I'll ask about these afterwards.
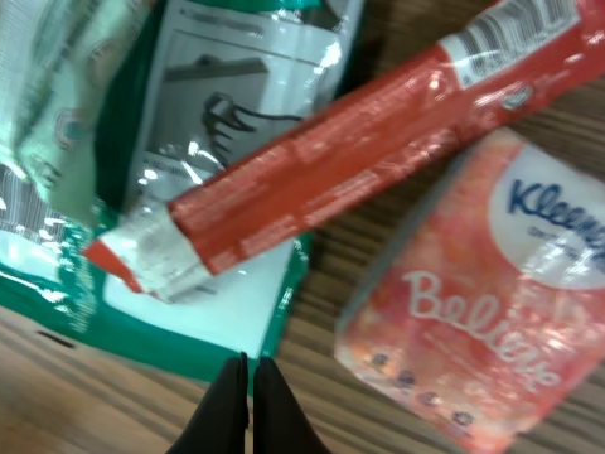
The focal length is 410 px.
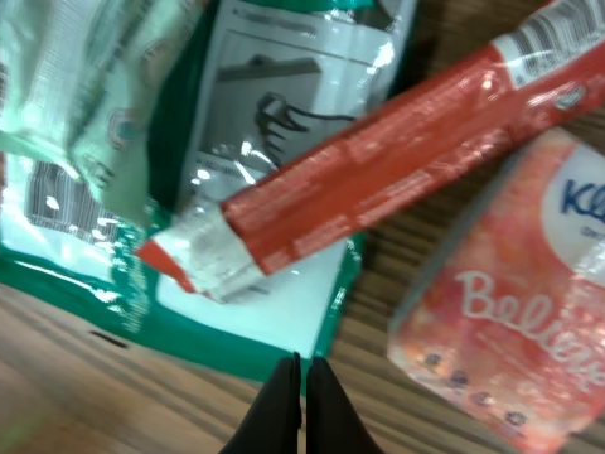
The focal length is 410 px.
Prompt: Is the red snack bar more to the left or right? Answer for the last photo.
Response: right

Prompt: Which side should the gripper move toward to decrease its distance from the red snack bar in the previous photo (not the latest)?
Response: right

